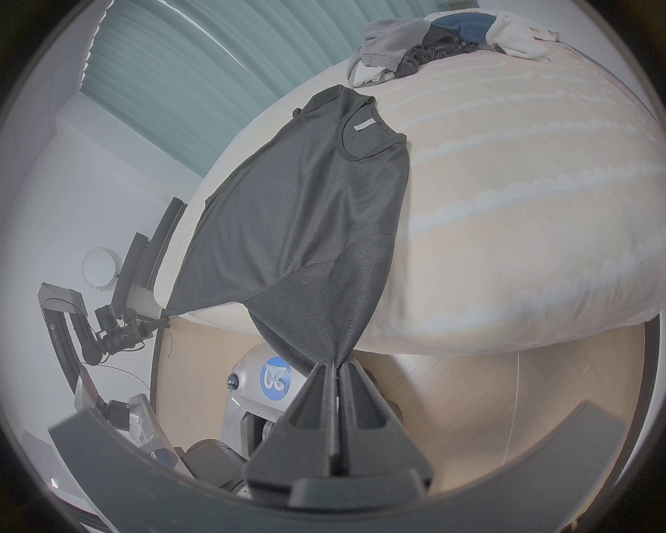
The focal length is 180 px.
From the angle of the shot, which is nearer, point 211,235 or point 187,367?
point 211,235

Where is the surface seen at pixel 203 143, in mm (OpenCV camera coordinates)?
(-1534, -1458, 1596)

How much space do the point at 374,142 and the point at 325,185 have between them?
0.258 ft

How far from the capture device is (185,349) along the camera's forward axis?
1.20 metres

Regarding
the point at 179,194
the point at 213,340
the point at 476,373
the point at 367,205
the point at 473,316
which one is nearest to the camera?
the point at 473,316

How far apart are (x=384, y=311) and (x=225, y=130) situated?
92.57 inches

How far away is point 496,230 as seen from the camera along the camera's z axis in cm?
9.3

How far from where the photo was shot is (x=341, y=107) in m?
0.27

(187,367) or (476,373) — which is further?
(187,367)

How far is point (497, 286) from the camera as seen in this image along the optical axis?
0.09 m

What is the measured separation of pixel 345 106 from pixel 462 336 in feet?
1.26

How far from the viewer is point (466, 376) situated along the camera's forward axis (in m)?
0.34

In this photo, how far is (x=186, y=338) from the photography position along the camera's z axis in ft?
4.13

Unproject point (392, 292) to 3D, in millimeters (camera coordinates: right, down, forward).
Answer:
(44, 19, 127)

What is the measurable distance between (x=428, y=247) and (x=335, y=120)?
0.30 metres

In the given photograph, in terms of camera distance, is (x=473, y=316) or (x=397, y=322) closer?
(x=473, y=316)

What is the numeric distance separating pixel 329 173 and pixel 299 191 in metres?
0.04

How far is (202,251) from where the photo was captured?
0.34 m

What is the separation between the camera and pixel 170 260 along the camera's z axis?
0.61 meters

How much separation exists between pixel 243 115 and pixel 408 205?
2.11 meters

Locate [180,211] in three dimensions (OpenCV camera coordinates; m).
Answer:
(-1.958, -0.707, 1.826)

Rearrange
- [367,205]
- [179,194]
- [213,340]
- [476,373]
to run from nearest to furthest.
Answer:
[367,205]
[476,373]
[213,340]
[179,194]

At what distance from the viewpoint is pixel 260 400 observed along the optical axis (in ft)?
1.08
